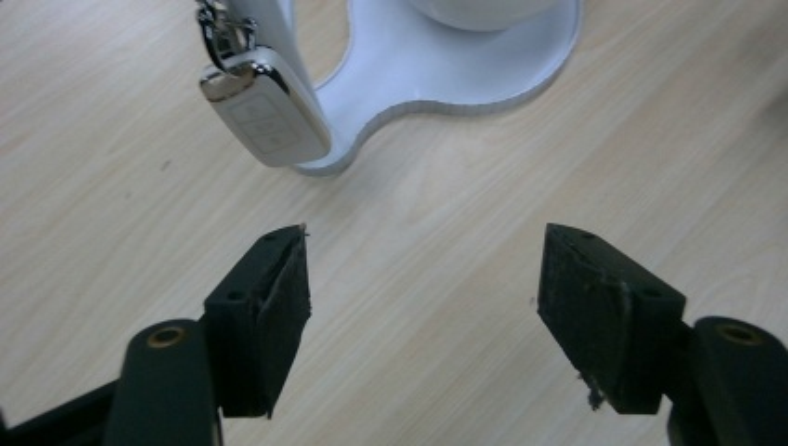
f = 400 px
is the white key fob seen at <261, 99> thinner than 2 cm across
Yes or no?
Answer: No.
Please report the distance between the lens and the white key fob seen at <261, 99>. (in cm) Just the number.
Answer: 17.6
